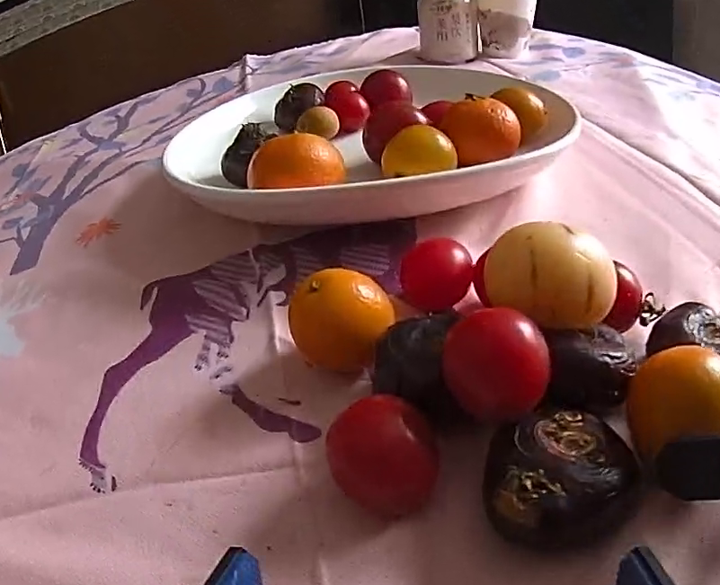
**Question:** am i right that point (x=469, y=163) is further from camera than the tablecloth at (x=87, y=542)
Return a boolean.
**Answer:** True

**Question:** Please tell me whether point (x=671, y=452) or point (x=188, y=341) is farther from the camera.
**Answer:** Farther: point (x=188, y=341)

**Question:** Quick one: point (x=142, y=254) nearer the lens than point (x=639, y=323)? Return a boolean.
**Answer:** False

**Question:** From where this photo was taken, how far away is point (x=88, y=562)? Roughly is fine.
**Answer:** 145 mm, roughly.

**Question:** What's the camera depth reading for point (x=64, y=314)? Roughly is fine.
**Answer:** 268 mm or so.

